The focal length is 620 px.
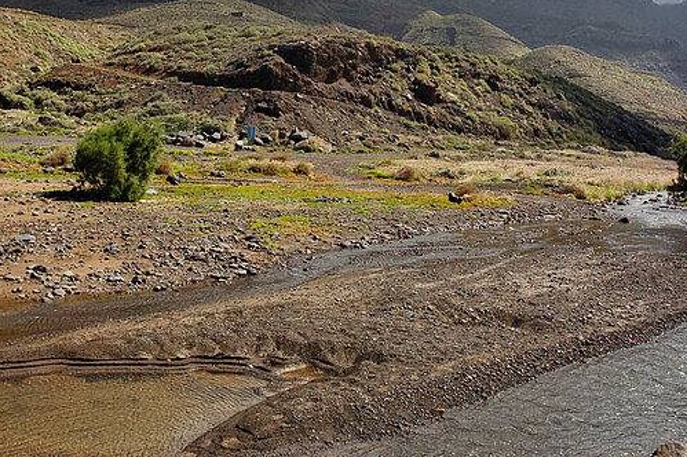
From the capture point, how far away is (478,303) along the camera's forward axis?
50.8 ft

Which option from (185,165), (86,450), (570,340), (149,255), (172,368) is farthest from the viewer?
(185,165)

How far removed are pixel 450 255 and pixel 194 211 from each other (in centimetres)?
996

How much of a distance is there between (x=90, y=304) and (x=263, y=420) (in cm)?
635

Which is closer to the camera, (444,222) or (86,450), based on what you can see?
(86,450)

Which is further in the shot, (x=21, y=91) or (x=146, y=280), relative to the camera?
(x=21, y=91)

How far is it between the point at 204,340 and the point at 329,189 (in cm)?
2586

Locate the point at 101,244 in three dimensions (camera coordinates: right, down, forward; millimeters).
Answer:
(-7132, 412, 17654)

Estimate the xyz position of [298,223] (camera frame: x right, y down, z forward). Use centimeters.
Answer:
(-190, -29, 2408)

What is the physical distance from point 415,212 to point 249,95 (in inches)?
1811

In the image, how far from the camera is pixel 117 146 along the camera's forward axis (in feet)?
83.3

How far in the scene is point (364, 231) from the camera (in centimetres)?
2437

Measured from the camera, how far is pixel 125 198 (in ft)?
83.9

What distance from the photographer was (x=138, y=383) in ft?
32.4

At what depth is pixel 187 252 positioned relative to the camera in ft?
58.7

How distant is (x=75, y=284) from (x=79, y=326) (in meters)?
2.69

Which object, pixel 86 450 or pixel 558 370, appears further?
pixel 558 370

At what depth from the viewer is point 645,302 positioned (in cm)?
1714

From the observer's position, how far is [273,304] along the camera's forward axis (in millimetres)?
14012

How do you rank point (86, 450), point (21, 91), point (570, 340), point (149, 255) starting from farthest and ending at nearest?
point (21, 91)
point (149, 255)
point (570, 340)
point (86, 450)

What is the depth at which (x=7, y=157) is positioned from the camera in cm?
3386

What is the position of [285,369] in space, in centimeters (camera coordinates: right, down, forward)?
(-105, 230, 1079)

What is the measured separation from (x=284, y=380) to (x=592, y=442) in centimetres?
451
